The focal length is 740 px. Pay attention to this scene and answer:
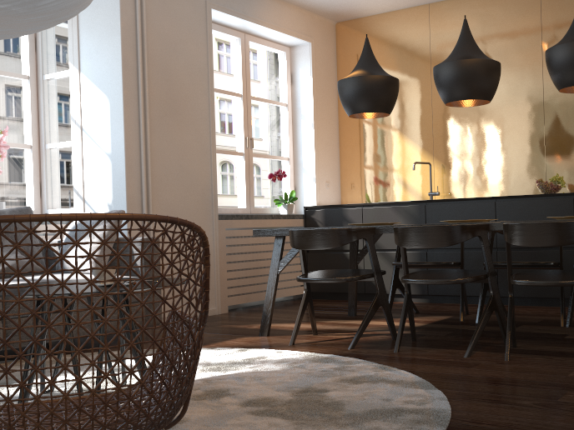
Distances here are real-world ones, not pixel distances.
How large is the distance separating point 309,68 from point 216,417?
5131 mm

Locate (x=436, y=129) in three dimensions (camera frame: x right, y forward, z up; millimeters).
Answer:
(1426, 6965, 815)

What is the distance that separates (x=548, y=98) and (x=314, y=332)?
127 inches

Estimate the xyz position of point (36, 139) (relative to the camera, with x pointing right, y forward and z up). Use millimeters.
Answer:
(-1924, 5860, 579)

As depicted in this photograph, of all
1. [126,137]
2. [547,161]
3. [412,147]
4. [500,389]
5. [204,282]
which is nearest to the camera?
[204,282]

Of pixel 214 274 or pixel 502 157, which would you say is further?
pixel 502 157

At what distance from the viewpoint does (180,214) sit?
5740 millimetres

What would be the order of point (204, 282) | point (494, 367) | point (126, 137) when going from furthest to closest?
point (126, 137), point (494, 367), point (204, 282)

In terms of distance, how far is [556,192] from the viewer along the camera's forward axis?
5.81 metres

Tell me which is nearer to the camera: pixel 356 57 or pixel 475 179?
pixel 475 179

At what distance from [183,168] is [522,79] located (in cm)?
309

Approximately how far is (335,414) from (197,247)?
3.81 ft

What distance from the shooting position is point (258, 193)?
52.8m

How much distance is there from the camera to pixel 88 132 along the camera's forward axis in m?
5.55

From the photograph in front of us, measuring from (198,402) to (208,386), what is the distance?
0.93 ft

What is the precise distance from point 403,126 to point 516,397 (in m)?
4.71

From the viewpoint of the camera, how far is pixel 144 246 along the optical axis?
468 cm

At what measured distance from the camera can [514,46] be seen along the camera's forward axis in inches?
256

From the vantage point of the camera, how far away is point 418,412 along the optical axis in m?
2.57

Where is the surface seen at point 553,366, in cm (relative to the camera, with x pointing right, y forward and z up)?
(123, 332, -70)

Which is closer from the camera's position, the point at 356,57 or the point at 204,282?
the point at 204,282

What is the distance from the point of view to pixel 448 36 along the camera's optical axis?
271 inches

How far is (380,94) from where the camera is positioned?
4.71m
